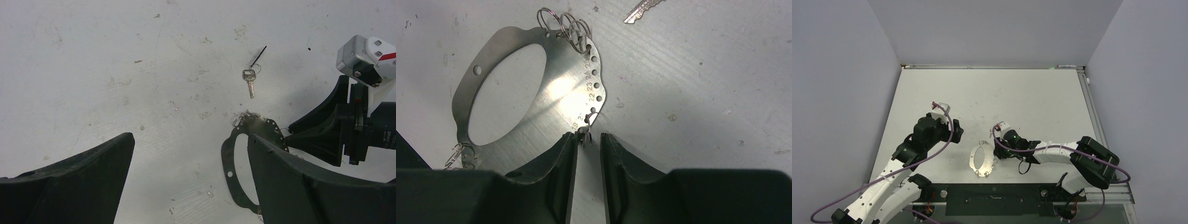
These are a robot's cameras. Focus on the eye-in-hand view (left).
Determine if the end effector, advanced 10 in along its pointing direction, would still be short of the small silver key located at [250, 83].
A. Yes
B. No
B
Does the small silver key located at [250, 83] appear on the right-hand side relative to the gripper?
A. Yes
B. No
A
